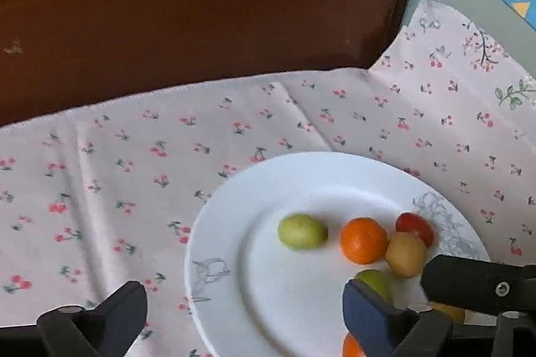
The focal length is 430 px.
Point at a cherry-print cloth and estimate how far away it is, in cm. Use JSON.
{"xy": [15, 222], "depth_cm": 26.3}
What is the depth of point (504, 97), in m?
0.327
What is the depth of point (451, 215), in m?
0.290
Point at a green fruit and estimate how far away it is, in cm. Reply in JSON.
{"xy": [301, 232], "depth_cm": 26.3}
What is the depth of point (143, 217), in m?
0.279
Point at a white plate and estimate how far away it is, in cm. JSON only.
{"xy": [266, 305], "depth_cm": 23.8}
